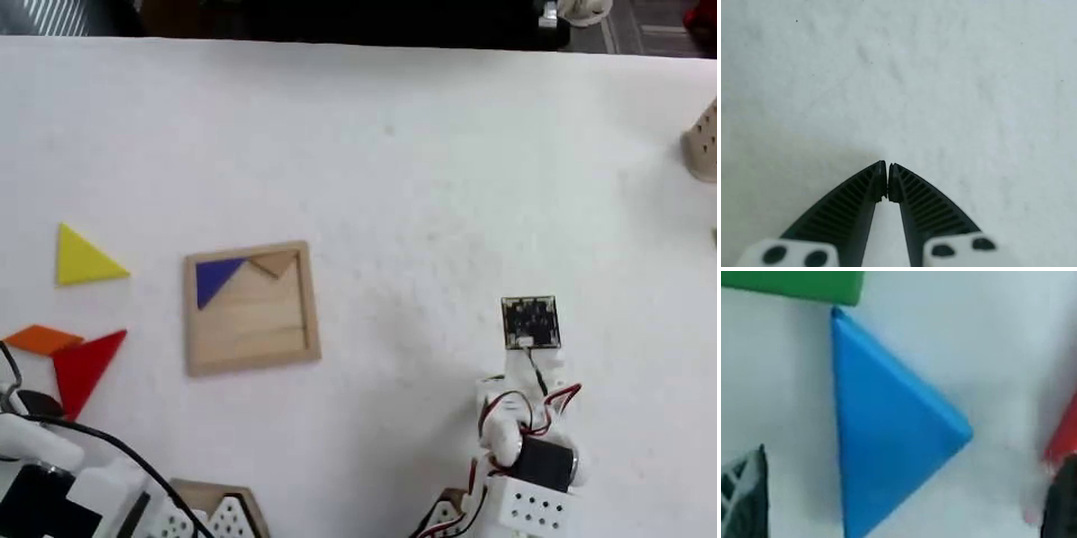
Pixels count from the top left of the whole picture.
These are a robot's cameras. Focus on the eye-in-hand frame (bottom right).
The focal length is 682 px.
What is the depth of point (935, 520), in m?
0.139
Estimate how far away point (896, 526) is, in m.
0.140
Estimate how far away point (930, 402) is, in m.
0.124
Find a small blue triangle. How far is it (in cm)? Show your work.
Pixel: (888, 426)
Opposite edges: (837, 428), (967, 419)
Size in pixels = sqrt((967 - 837)^2 + (428 - 419)^2) = 130 px
Actual size: about 2.4 cm
Depth = focal length * actual size / size in pixels = 682 * 2.4 / 130 = 12.6 cm
